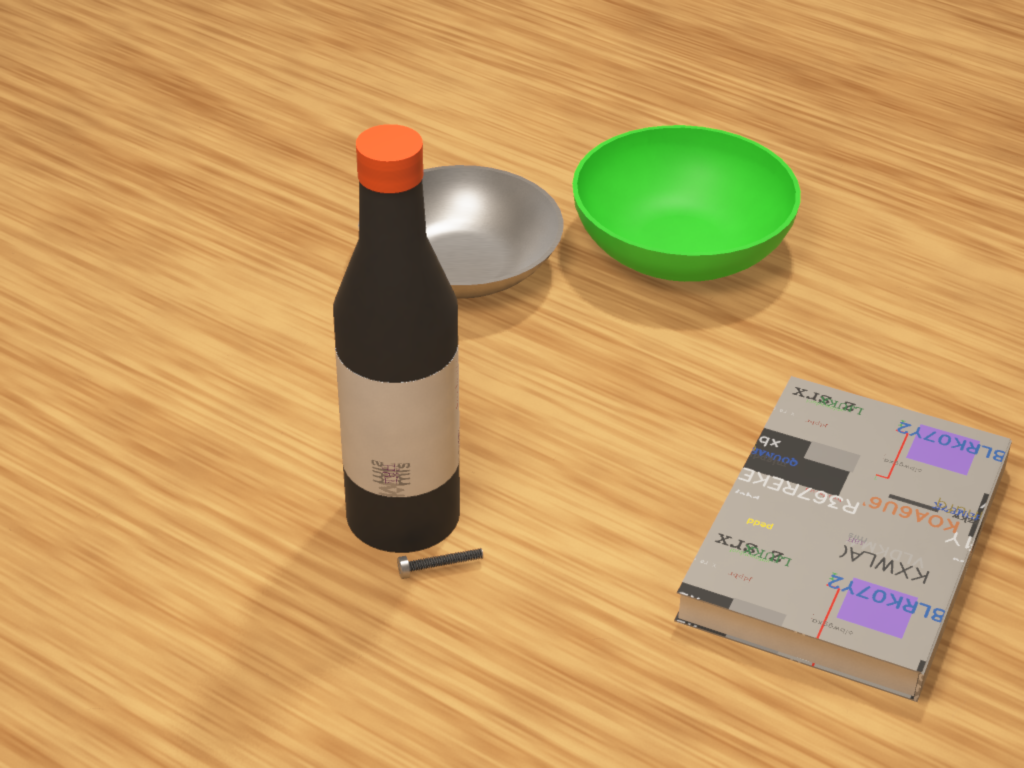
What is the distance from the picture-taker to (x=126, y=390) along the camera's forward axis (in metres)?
1.08

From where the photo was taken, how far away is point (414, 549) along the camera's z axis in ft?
3.22

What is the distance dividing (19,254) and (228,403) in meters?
0.20

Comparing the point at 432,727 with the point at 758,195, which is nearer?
the point at 432,727

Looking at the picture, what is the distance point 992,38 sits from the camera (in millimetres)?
1384

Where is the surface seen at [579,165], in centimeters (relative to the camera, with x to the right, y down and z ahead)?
(4.2, -13.5, 117.6)

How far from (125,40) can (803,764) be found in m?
0.77

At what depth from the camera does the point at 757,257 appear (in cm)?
112.7

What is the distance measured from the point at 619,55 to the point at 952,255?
307 millimetres

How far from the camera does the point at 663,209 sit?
1.21 metres

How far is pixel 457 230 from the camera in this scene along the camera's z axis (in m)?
1.19

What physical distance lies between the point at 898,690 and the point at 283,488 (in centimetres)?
33.7

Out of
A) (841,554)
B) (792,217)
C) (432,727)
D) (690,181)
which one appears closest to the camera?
(432,727)

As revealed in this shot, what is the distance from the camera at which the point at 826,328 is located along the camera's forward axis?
44.36 inches

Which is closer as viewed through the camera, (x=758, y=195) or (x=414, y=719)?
(x=414, y=719)

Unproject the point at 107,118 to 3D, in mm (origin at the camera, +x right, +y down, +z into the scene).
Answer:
(-274, -180, 1292)

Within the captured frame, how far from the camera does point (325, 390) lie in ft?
3.54
